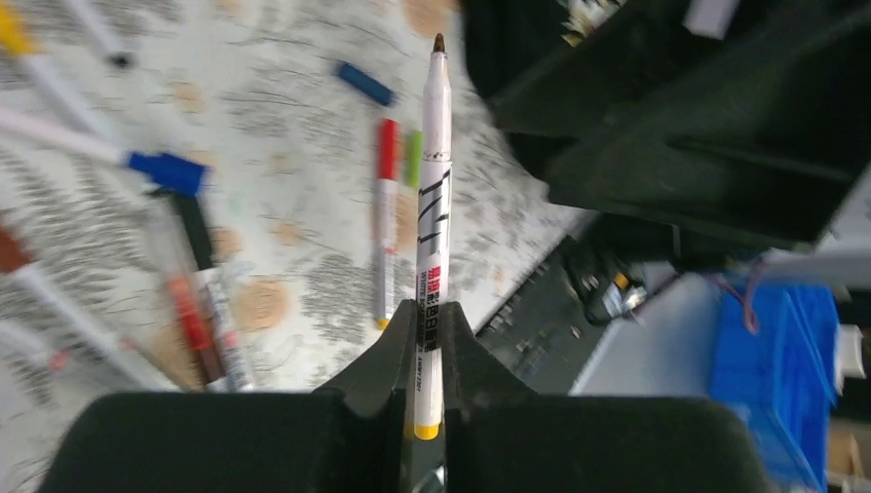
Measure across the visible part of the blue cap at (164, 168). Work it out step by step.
Actual size ≈ 1.5 cm
Edge pixels: (159, 185), (170, 154)
Size in the image = √((170 - 159)² + (185 - 154)²) = 33 px
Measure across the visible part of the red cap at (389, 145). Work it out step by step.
Actual size ≈ 3.9 cm
Edge pixels: (387, 177), (391, 120)
Size in the image = √((391 - 387)² + (177 - 120)²) = 57 px
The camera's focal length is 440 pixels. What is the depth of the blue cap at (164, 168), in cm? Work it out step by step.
Depth = focal length × actual size / size in the image = 440 × 1.5 / 33 = 20.0 cm
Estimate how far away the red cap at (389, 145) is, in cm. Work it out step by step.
Depth = focal length × actual size / size in the image = 440 × 3.9 / 57 = 30.1 cm
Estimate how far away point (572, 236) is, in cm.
45.1
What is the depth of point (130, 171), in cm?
20.8
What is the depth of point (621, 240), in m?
0.47
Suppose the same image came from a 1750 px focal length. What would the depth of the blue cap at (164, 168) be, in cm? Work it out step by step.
Depth = focal length × actual size / size in the image = 1750 × 1.5 / 33 = 79.5 cm
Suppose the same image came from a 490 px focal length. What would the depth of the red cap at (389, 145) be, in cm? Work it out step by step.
Depth = focal length × actual size / size in the image = 490 × 3.9 / 57 = 33.5 cm
